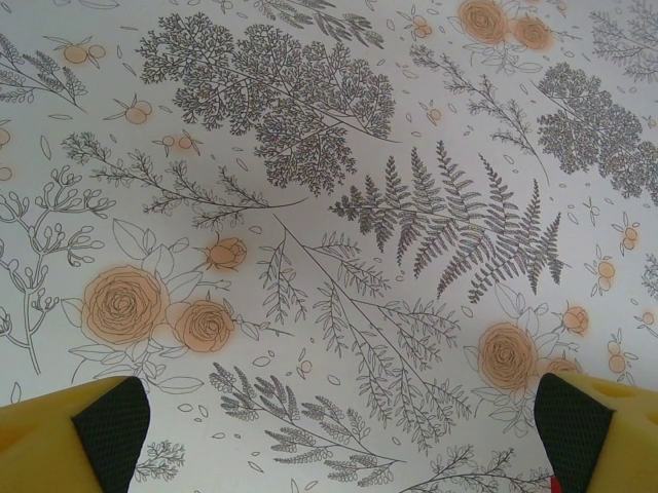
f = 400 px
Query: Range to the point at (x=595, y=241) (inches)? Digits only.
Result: 11
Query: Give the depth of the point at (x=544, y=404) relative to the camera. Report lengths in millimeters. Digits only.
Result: 90
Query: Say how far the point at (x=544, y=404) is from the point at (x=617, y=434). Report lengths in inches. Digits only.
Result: 1
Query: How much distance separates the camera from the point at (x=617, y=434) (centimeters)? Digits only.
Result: 7
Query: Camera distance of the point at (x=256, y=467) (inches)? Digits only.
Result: 8
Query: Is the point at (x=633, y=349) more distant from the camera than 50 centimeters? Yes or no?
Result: no
